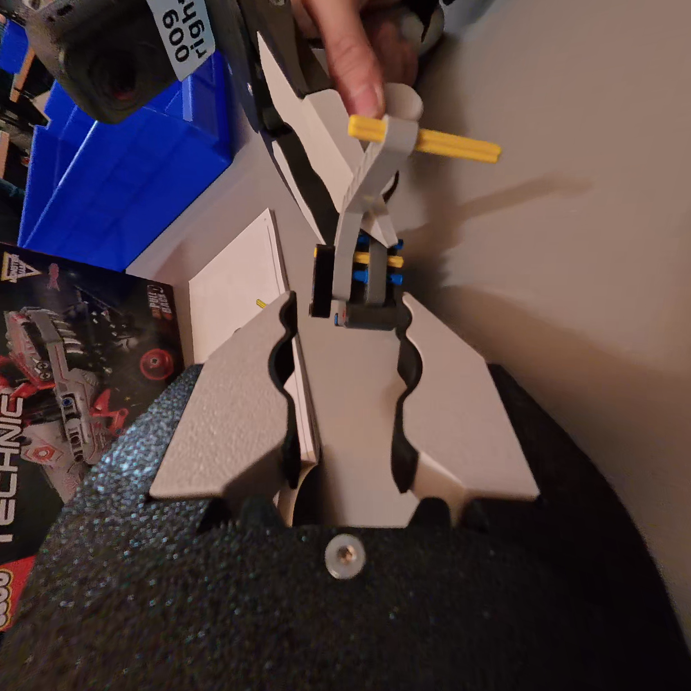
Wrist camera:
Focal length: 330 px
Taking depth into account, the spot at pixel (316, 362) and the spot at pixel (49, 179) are 48.9 centimeters apart.
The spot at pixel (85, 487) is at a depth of 6.8 centimeters.
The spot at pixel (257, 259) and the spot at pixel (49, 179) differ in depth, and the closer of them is the spot at pixel (257, 259).
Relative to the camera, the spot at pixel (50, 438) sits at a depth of 22.1 centimeters.
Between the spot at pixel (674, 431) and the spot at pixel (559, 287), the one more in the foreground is the spot at pixel (674, 431).
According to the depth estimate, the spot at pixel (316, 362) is 21.9 centimeters from the camera.
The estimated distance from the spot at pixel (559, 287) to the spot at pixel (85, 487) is 17.0 centimeters.
